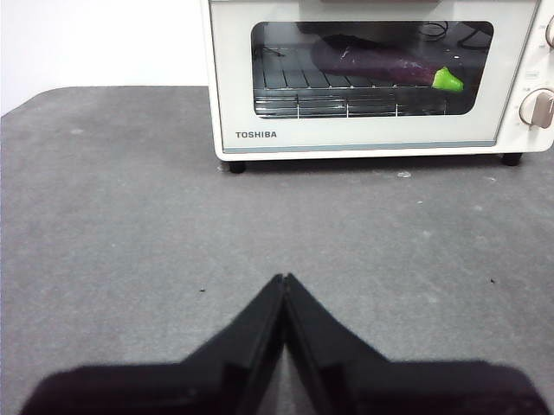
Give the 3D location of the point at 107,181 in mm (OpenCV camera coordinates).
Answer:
(-187, -28, 420)

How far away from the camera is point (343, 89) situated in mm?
384

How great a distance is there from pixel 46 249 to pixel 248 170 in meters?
0.210

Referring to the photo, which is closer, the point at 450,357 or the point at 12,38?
the point at 450,357

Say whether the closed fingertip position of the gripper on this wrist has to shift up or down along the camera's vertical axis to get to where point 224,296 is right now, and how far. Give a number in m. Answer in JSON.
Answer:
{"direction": "down", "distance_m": 0.034}

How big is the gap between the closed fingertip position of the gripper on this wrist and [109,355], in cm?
17.3

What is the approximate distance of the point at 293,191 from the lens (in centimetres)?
40.6

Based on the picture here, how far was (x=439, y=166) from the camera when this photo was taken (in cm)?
45.4

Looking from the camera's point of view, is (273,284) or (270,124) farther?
(270,124)

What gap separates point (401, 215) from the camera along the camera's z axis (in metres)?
0.370

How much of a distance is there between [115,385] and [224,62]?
34.0 cm

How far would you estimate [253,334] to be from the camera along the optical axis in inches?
3.52

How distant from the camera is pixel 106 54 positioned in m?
0.689

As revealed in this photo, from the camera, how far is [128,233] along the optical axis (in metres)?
0.345

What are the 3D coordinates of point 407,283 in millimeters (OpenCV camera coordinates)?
(93, 57, 296)

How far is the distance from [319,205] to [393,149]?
0.106 metres

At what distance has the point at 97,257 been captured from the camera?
0.319 metres

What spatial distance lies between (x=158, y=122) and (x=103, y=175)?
158mm

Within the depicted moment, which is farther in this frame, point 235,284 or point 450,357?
point 235,284

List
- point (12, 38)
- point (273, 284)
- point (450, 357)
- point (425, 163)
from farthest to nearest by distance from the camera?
point (12, 38), point (425, 163), point (450, 357), point (273, 284)

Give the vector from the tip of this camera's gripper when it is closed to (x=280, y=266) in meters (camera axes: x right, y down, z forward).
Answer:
(-0.003, 0.017, 0.187)

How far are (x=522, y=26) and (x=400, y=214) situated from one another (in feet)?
0.661

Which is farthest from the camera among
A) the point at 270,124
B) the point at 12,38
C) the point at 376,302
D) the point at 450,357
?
the point at 12,38

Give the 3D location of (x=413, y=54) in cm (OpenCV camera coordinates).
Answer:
(12.2, -14.5, 37.2)

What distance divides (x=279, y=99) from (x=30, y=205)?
0.856ft

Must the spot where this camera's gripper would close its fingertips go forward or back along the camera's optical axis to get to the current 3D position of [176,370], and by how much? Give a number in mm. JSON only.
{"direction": "back", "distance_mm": 67}

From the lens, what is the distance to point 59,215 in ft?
1.206
